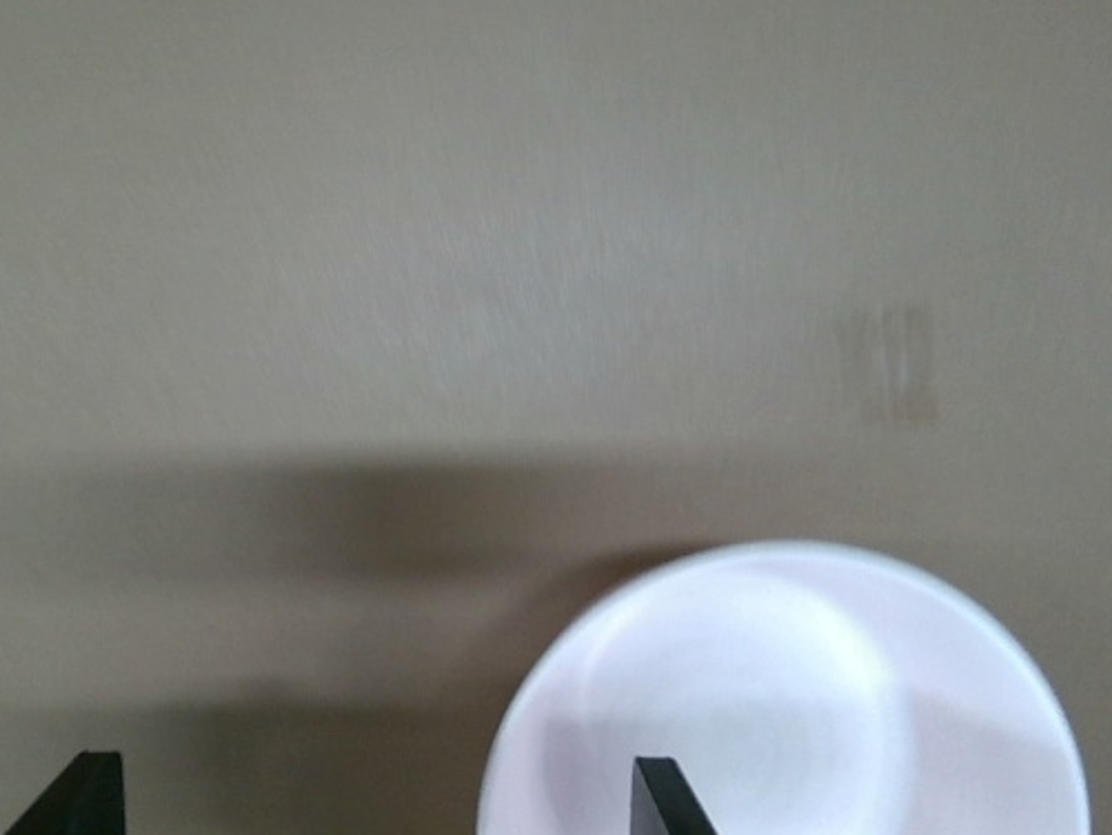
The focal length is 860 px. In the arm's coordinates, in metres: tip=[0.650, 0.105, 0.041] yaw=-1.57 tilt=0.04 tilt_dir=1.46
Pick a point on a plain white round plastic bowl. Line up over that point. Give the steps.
Plain white round plastic bowl: at (868, 738)
Spot straight below the gripper: (401, 683)
Gap right in the picture: about 0.112 m
Gap up in the picture: about -0.014 m
Picture right, in the arm's axes = (cos(yaw), sin(yaw)) = (cos(-1.57), sin(-1.57)) = (0.001, -1.000)
Picture up, in the arm's axes = (-sin(yaw), cos(yaw)) = (1.000, 0.001)
Move = gap right * picture right + gap up * picture up = 0.112 * (0.001, -1.000) + (-0.014) * (1.000, 0.001) = (-0.014, -0.112) m
Goal = tip + move = (0.650, 0.105) + (-0.014, -0.112) = (0.636, -0.007) m
Length of the move = sqrt((-0.014)^2 + (-0.112)^2) = 0.113 m
Lined up already (within 0.02 m)? 0.113 >= 0.02, so no
